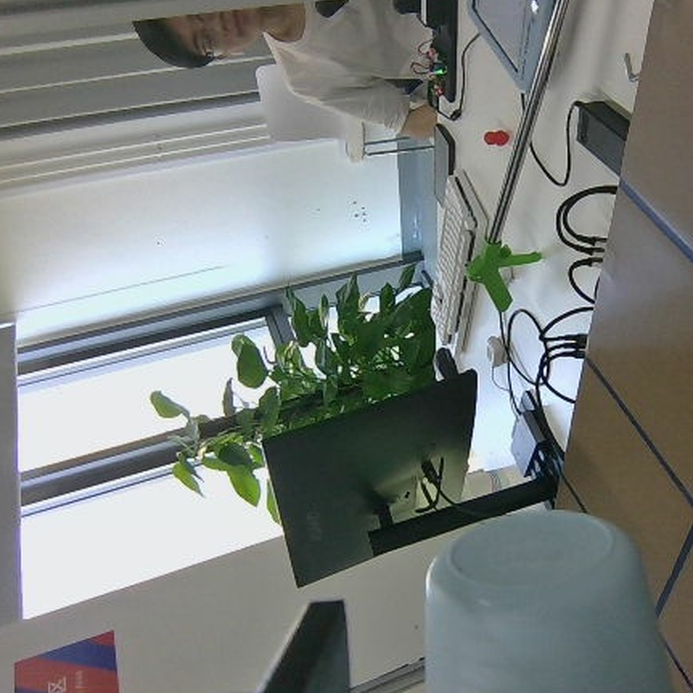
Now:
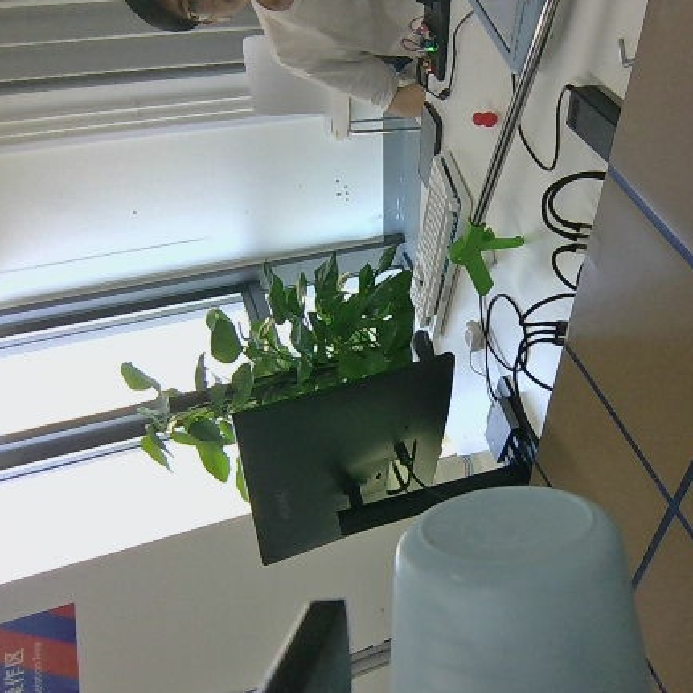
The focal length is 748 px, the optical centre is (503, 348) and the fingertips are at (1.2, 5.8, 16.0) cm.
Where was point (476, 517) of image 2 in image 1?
[501, 544]
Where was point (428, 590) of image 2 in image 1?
[458, 614]
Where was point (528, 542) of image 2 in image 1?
[550, 566]
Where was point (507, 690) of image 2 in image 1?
out of view
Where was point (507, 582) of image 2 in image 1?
[532, 605]
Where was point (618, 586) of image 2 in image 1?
[639, 604]
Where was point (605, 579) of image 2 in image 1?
[627, 599]
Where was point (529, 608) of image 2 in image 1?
[554, 630]
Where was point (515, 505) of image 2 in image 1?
[538, 530]
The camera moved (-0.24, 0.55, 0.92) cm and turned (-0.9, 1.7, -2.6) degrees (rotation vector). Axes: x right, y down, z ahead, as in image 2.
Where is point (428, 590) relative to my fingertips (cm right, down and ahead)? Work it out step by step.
Match in image 1: (458, 614)
Lens distortion: small
With the camera's turn undone = (458, 614) rotated by (0.9, -1.7, 2.6) degrees = (424, 599)
Parallax in y = 599 - 590 = 9 px, too small to triangulate
Depth: about 17.0 cm
Right of the camera = (x - centre x) * depth / focal length = (428 - 503) * 17.0 / 748 = -1.7 cm
Down from the camera = (y - centre y) * depth / focal length = (590 - 348) * 17.0 / 748 = 5.5 cm
Offset = (right, down, depth) - fingertips = (-1.7, 5.5, 17.0) - (1.2, 5.8, 16.0) = (-2.9, -0.3, 1.0) cm
Between the fingers? maybe
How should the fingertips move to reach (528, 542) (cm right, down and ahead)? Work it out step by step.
Match in image 1: (550, 566)
Lens distortion: small
With the camera's turn undone = (550, 566) rotated by (0.9, -1.7, 2.6) degrees = (518, 554)
Parallax in y = 554 - 542 = 12 px
Pixels from centre = 554 - 348 = 206 px
Depth = (focal length * move down - pixels from centre * move ahead) / parallax = (748 * 0.55 - 206 * 0.92) / 12 = (411.4 - 189.52) / 12 = 221.88 / 12 = 18.5 cm
Right of the camera = (x - centre x) * depth / focal length = (528 - 503) * 18.5 / 748 = 0.6 cm
Down from the camera = (y - centre y) * depth / focal length = (542 - 348) * 18.5 / 748 = 4.8 cm
Offset = (right, down, depth) - fingertips = (0.6, 4.8, 18.5) - (1.2, 5.8, 16.0) = (-0.6, -1.0, 2.5) cm
Between the fingers? no
